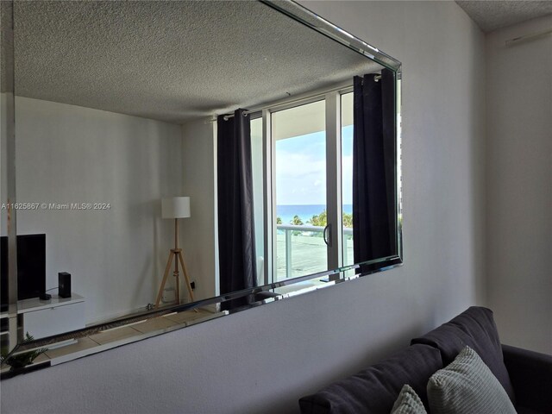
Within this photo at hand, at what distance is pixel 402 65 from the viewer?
5.86 ft

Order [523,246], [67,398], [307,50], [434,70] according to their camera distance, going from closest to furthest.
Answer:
[67,398] → [307,50] → [434,70] → [523,246]

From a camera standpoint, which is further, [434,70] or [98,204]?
[434,70]

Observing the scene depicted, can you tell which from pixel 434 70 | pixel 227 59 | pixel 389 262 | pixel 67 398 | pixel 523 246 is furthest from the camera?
pixel 523 246

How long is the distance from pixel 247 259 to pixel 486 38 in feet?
8.93

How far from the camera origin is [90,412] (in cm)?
75

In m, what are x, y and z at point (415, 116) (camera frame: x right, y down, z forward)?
(0.71, -0.46, 1.87)

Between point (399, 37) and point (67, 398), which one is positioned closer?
point (67, 398)

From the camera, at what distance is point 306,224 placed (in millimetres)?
1355

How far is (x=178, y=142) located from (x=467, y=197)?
2.16 meters

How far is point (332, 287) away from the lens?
1.38m

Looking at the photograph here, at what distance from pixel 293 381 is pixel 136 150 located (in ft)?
2.93

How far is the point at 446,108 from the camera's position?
216 centimetres

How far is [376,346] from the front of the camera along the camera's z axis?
160cm

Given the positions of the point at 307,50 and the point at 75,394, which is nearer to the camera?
the point at 75,394

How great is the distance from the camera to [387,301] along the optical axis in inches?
65.8

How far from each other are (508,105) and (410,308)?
1786 millimetres

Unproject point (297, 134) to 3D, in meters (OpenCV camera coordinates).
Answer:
(0.08, -0.27, 1.33)

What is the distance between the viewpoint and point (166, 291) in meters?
0.86

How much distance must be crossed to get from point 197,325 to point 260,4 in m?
0.93

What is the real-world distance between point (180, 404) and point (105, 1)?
3.07 ft

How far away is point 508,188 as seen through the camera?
262cm

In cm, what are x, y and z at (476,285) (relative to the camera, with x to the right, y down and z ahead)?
(141, 55, 255)
